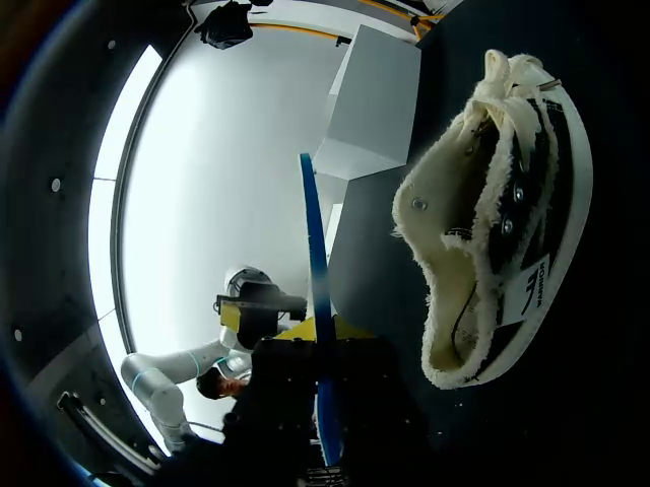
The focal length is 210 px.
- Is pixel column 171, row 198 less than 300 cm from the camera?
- yes
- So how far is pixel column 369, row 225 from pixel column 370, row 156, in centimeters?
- It's about 15.2 cm.
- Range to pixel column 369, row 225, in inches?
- Around 17.5 in.
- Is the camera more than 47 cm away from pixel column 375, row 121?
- no
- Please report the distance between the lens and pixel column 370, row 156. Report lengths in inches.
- The camera is 13.4 in from pixel column 370, row 156.
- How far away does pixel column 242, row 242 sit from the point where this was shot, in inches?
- The camera is 57.5 in from pixel column 242, row 242.
